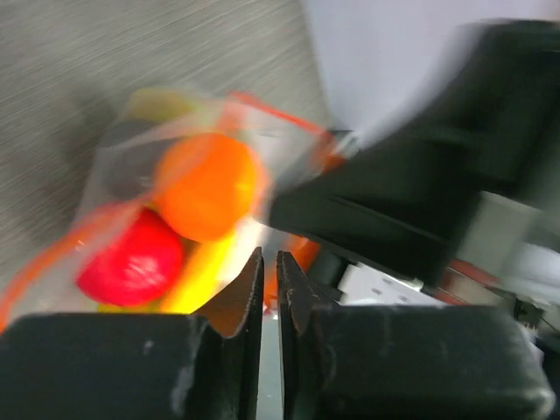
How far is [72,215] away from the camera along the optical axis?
0.31 metres

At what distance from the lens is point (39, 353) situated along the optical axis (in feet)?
0.12

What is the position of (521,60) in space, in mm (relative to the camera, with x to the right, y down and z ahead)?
(73, -46, 103)

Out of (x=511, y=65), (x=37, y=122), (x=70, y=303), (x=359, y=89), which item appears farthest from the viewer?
(x=359, y=89)

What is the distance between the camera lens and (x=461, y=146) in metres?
0.12

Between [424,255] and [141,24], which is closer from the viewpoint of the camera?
[424,255]

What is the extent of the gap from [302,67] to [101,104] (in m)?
0.31

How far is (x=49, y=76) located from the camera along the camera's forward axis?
0.901 feet

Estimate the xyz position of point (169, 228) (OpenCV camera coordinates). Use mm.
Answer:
(-92, 14, 282)

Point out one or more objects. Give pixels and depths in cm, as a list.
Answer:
- red apple (132, 263): 25.3 cm

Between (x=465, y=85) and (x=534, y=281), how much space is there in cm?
7.2

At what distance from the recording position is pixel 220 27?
0.39 meters

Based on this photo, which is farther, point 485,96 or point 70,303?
point 70,303

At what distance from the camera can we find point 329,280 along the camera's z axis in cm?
38.6

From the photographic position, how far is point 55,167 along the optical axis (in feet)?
0.95

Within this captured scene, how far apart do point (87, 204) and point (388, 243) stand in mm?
278

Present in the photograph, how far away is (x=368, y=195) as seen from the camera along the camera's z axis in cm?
14.6

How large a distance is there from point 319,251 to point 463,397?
0.37 m
